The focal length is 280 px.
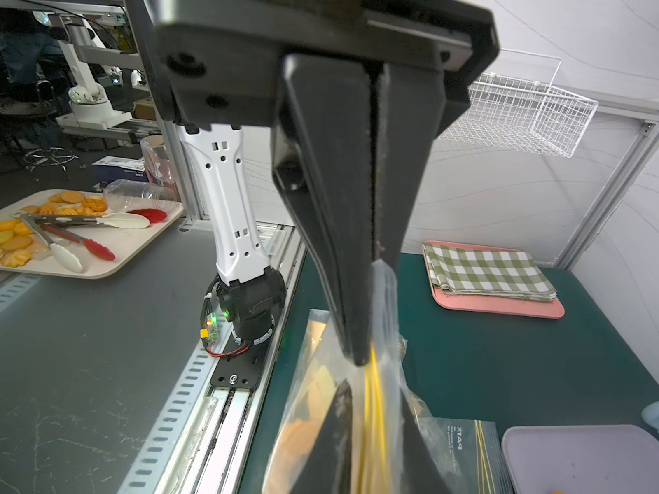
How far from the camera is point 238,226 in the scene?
0.380 metres

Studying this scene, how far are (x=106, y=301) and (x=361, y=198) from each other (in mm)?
652

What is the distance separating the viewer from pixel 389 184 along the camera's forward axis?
78 millimetres

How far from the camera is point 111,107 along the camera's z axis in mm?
1098

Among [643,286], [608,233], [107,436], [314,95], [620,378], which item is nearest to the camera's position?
[314,95]

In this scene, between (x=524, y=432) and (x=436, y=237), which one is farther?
(x=436, y=237)

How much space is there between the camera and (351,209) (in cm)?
7.6

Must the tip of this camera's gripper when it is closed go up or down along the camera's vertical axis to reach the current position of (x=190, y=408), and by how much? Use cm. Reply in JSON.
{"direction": "down", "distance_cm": 16.8}

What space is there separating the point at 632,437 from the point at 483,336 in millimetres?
260

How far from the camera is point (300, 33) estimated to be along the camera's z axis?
0.216 feet

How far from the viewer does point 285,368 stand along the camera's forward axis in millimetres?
484

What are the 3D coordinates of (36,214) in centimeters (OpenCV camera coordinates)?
(-63.4, -6.8, 69.7)

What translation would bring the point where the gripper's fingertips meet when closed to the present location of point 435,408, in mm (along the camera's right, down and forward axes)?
(161, 197, 343)

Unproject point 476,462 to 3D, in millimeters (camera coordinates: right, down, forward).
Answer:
(212, 288, 380)

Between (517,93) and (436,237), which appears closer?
(517,93)

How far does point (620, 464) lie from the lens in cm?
37.7

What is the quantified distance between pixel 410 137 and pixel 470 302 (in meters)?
0.625

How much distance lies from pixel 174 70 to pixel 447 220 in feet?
2.398

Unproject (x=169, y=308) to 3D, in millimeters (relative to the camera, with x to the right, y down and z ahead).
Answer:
(-293, 105, 563)

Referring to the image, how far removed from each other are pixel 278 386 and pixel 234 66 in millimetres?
465

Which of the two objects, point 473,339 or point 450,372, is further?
point 473,339

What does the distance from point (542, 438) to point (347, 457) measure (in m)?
0.524

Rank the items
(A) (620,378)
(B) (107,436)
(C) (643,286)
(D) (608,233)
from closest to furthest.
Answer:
(B) (107,436)
(A) (620,378)
(C) (643,286)
(D) (608,233)

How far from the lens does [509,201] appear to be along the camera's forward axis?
2.176ft

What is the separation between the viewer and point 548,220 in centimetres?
67.8

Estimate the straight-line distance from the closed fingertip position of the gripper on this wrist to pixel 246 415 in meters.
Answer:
0.399

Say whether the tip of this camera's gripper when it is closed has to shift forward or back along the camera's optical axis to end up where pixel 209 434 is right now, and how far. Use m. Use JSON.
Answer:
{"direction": "forward", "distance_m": 0.313}
